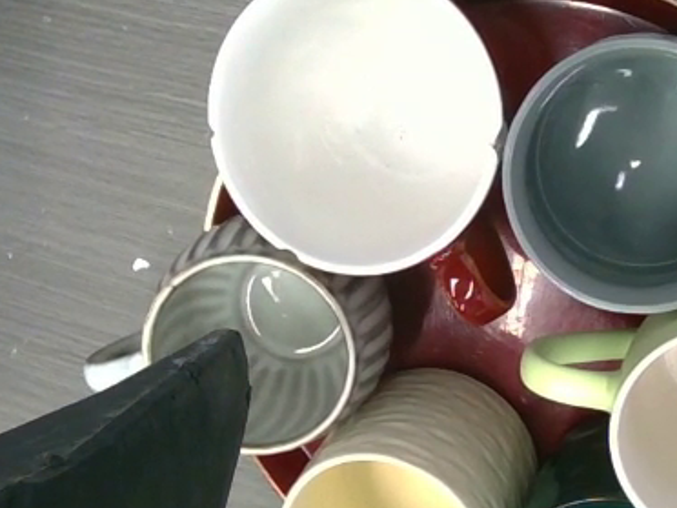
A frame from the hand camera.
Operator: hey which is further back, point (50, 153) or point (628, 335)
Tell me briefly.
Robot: Farther: point (50, 153)
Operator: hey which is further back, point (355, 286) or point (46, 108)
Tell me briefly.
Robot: Farther: point (46, 108)
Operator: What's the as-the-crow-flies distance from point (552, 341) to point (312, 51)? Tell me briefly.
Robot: roughly 14.3 centimetres
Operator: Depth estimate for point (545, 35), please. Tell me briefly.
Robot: The depth is 32.4 centimetres.
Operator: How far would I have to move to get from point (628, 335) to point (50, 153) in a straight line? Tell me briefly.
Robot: approx 31.4 centimetres
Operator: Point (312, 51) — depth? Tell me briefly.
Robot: It's roughly 30.5 centimetres from the lens.
